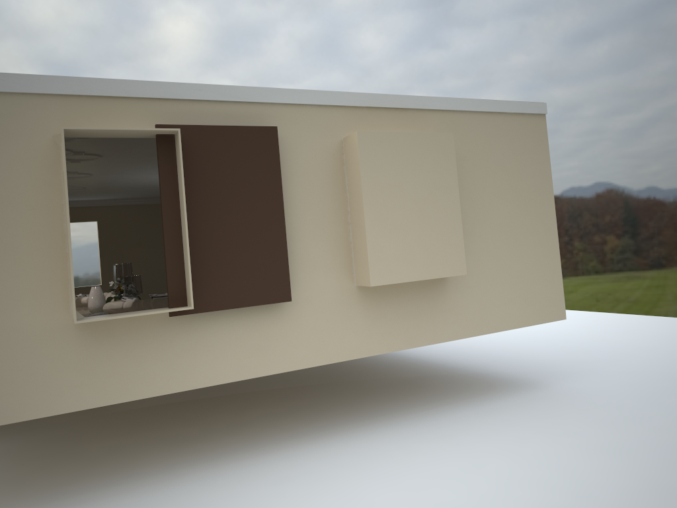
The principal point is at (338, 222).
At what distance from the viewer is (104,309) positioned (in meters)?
6.80

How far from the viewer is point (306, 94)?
5213 mm

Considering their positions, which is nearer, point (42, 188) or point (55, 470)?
point (42, 188)

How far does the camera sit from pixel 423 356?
874 centimetres

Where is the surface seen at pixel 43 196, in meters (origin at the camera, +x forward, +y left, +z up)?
(4.22, 2.13, 0.19)

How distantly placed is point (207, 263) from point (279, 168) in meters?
1.00

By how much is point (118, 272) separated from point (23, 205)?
367 cm

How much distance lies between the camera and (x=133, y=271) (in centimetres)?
1248

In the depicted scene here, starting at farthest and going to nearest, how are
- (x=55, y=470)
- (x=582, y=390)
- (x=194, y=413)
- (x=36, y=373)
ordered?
(x=194, y=413)
(x=582, y=390)
(x=55, y=470)
(x=36, y=373)

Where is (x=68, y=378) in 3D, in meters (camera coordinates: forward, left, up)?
(4.20, 1.94, -1.11)

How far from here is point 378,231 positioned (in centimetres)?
513

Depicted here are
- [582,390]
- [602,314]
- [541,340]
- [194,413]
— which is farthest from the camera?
[602,314]

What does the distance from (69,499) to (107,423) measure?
217cm

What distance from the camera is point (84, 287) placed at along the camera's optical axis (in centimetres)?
1203

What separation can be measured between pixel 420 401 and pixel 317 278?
214cm

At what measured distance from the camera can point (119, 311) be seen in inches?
268

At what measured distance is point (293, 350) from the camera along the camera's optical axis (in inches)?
196

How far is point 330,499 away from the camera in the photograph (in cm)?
404

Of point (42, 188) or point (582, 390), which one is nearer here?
point (42, 188)

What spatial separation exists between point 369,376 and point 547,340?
316cm

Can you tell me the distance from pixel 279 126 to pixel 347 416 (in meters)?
3.02

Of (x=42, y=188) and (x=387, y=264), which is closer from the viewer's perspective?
(x=42, y=188)

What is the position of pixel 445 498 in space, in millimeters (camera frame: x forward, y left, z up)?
(3901, -716, -1837)
